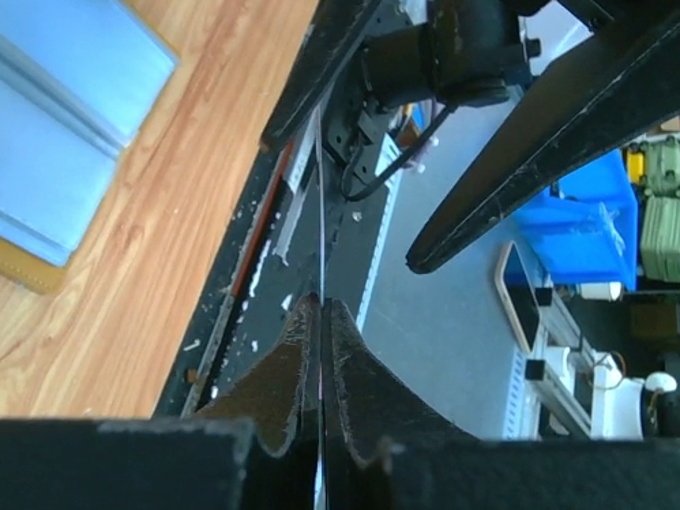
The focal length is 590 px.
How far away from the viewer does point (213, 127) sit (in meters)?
0.373

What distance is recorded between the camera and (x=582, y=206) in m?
0.740

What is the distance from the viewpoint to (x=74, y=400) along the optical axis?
0.951ft

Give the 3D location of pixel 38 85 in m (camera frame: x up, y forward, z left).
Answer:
(0.079, 0.267, 0.140)

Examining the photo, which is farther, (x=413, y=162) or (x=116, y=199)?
(x=413, y=162)

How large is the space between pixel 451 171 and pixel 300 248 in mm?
277

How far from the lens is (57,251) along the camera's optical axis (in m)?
0.275

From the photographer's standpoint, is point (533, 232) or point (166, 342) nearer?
point (166, 342)

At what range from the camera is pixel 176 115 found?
1.147 feet

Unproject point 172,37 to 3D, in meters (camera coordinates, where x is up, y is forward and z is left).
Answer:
(0.132, 0.349, 0.102)

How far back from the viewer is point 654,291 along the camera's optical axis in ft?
14.268

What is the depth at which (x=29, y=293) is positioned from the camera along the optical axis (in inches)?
10.78

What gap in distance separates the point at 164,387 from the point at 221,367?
0.148ft

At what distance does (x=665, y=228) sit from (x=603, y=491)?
4506mm

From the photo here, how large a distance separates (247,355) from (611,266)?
2.040ft

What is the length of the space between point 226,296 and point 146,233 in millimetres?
75

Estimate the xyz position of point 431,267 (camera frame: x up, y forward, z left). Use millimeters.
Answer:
(-3, 151, -23)

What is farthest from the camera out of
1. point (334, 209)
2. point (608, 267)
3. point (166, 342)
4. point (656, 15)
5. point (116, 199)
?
point (608, 267)

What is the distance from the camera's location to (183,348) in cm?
34.8

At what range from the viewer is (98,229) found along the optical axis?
304 millimetres

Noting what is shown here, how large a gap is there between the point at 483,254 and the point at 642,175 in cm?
403.8

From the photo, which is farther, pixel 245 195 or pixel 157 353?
pixel 245 195

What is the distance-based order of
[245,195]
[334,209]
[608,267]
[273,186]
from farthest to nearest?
[608,267]
[334,209]
[273,186]
[245,195]
